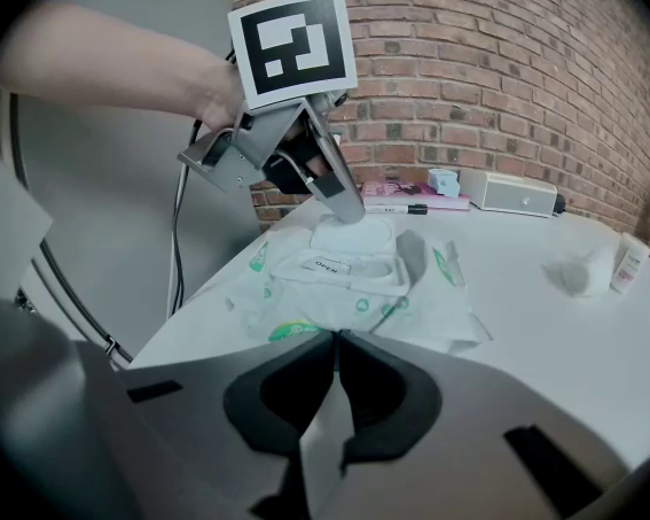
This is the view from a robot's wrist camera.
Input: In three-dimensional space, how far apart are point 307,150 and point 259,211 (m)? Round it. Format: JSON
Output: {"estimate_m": 0.55}
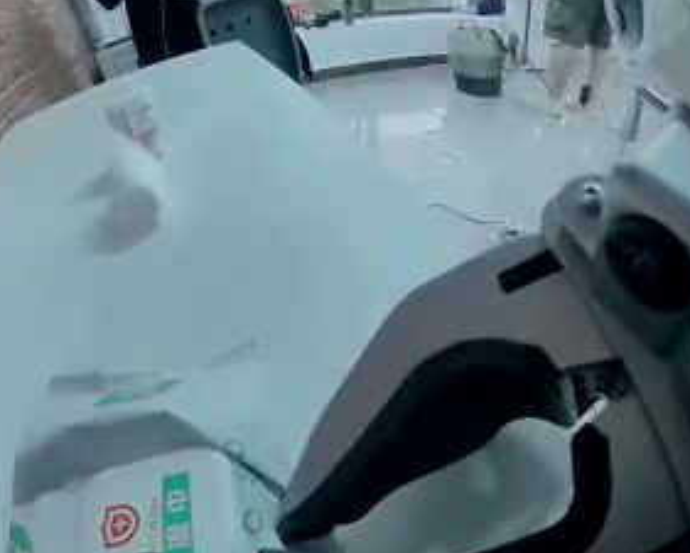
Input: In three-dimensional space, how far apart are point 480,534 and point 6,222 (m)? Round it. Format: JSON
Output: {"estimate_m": 0.51}
